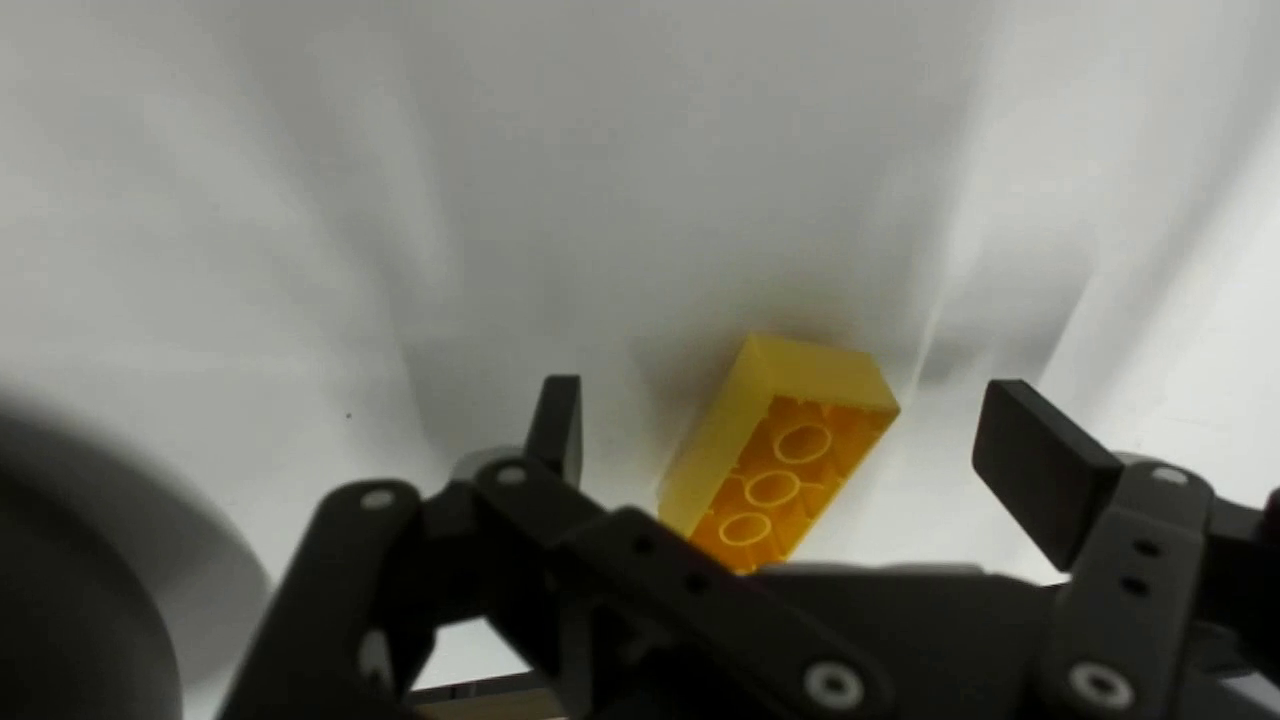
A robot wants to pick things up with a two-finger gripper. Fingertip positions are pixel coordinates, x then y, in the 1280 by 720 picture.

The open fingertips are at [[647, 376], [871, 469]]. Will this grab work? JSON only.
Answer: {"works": true}

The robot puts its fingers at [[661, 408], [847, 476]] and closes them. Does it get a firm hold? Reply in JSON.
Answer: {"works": true}

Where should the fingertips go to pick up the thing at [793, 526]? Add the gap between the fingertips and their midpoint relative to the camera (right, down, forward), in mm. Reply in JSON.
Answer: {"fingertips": [[692, 531], [867, 319]], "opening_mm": 82, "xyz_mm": [31, 19, 183]}

